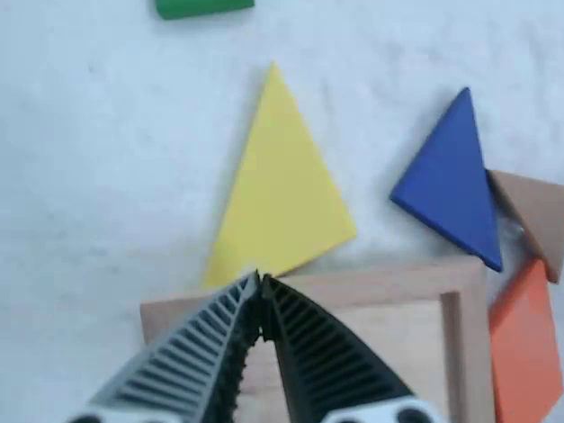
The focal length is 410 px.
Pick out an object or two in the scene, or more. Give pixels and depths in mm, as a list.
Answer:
- orange parallelogram (527,345): 154 mm
- yellow triangle (279,191): 146 mm
- dark blue triangle (452,182): 146 mm

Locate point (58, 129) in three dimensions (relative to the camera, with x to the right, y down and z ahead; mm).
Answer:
(-82, -30, 149)

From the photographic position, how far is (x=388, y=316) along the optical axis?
152mm

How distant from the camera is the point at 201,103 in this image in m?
0.146

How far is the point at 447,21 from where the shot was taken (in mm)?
141

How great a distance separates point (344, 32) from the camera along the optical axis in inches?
5.57

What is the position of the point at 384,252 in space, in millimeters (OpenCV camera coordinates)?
(37, 15, 150)

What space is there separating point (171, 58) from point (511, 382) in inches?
6.80

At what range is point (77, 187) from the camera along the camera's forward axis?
0.151 meters

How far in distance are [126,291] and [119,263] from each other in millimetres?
11

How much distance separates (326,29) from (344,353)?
4.18 inches

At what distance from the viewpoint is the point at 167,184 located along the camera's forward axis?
0.149m

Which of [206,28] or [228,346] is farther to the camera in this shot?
[206,28]

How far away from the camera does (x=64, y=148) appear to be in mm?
150

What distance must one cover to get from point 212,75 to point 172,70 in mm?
14

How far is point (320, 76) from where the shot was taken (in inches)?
5.64

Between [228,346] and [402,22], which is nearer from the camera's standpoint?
[228,346]
